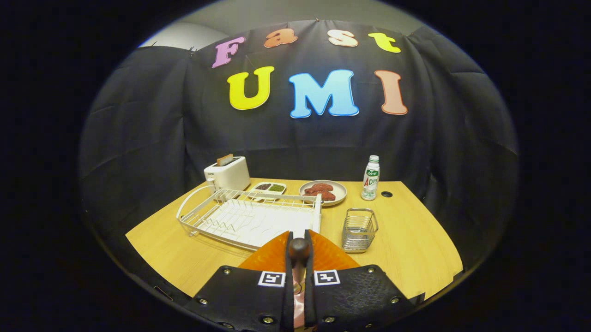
Taking depth into account, the small divided dish at <268, 187> and pixel <262, 222> are 267 mm apart.
By my estimate, pixel <253, 92> is 699 mm from the camera.
The white toaster at <227, 174> sits 557 mm from the camera.
The z-distance from the camera to the small divided dish at <268, 187> is 695 mm.
Of pixel <384, 187> and pixel <262, 222>, the one farther from the camera is pixel <384, 187>.
